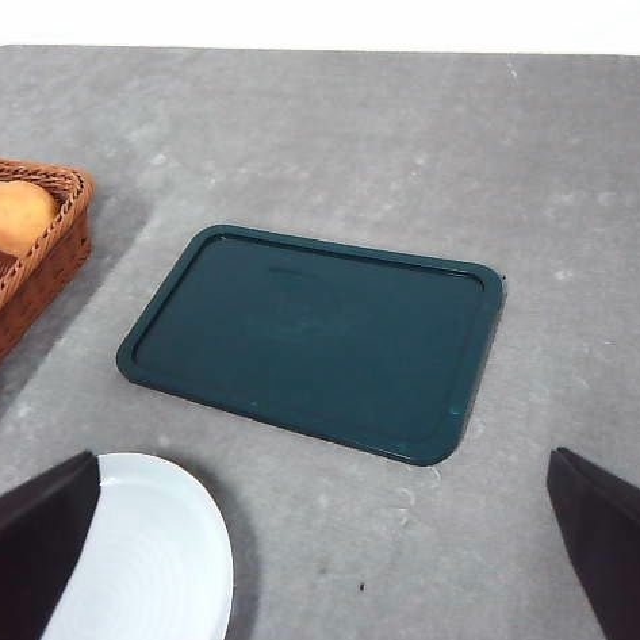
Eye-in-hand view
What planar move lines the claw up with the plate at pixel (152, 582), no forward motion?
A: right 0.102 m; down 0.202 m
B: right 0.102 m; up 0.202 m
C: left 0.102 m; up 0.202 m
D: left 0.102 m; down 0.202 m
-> D: left 0.102 m; down 0.202 m
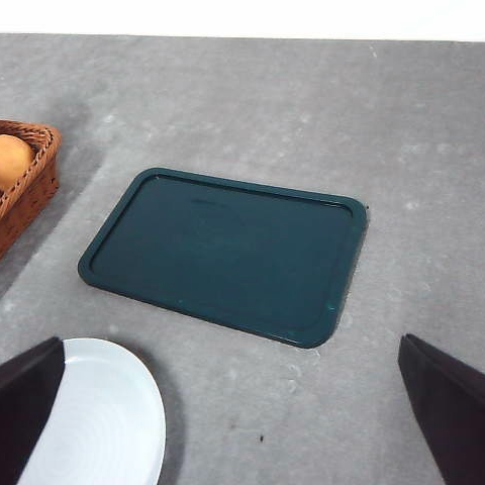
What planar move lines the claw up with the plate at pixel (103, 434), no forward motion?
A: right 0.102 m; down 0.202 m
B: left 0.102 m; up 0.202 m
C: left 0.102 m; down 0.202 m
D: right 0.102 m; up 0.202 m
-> C: left 0.102 m; down 0.202 m
